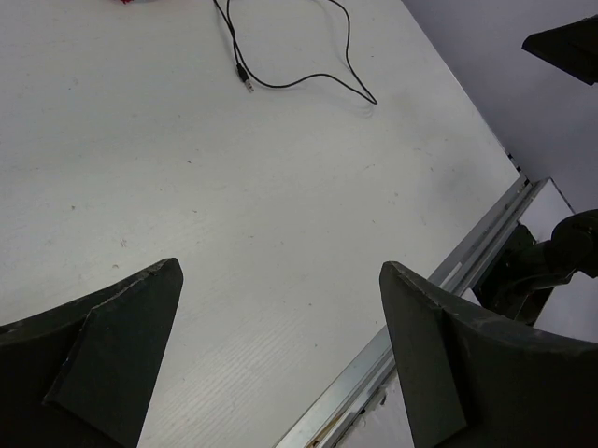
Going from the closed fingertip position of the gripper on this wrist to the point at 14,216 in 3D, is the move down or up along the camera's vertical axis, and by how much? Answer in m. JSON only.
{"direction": "up", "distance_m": 0.025}

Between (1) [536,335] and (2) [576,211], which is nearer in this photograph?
(1) [536,335]

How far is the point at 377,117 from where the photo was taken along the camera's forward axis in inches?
20.06

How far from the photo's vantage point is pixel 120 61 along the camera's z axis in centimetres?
34.0

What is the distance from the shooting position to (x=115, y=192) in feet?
0.98

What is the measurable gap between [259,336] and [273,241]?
0.298 feet

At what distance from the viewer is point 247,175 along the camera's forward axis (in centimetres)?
36.7

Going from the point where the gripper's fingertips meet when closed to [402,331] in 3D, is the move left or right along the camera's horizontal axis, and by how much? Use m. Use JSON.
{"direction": "right", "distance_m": 0.041}

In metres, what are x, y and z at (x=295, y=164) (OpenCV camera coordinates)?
(0.004, -0.069, 0.404)

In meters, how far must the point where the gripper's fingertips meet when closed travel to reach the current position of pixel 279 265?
0.20

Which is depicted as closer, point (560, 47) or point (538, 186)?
point (560, 47)

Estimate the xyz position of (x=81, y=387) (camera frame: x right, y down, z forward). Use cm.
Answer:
(-4.8, 3.7, 8.3)

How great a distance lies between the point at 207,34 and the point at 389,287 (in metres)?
0.38

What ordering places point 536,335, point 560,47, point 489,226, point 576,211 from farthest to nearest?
point 576,211
point 489,226
point 560,47
point 536,335

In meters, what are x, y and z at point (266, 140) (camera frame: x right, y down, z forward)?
(-0.027, -0.094, 0.395)

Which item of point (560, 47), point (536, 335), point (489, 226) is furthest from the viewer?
point (489, 226)

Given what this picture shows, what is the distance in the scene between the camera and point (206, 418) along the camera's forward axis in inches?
10.82

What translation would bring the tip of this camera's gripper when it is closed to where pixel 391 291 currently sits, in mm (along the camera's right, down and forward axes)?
(42, 7, -15)

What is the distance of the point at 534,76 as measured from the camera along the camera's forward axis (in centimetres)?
65.1

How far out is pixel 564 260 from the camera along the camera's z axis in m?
0.45

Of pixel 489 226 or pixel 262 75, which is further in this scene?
pixel 489 226

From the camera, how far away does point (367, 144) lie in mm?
478

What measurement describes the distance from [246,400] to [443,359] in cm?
24.5

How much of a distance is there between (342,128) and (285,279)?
22.0 centimetres

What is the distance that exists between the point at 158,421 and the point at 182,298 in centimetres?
8.9

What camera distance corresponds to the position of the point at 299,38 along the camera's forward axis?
18.96 inches
